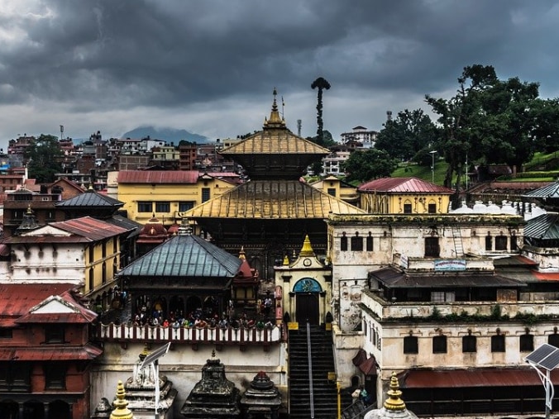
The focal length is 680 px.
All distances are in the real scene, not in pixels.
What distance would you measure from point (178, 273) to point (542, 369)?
2056cm

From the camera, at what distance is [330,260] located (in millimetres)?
44159

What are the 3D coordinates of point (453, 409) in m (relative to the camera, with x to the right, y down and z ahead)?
(8.94, 10.28, 35.15)

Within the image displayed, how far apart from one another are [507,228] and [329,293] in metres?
12.0

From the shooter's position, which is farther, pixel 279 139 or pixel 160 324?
pixel 279 139

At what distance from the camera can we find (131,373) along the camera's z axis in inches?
1508

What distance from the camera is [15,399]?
37.0 meters

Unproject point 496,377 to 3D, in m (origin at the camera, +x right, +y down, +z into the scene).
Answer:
(11.25, 8.70, 35.49)

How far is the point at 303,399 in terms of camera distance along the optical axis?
37.8 meters

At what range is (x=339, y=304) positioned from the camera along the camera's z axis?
42225mm

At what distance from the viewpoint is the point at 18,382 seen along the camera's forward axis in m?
37.1

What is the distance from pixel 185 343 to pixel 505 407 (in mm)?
17345

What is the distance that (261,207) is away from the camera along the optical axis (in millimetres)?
52395

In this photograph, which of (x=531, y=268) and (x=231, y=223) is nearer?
(x=531, y=268)

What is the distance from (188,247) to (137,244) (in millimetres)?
20060

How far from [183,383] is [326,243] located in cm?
1745

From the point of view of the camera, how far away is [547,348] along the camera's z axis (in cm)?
2968

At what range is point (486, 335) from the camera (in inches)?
1430

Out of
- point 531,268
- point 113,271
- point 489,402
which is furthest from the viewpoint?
point 113,271

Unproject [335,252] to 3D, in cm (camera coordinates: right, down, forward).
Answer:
(344, 265, 4210)

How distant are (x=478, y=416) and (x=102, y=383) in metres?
20.5

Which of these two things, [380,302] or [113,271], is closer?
[380,302]

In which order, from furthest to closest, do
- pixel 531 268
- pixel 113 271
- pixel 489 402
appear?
pixel 113 271
pixel 531 268
pixel 489 402
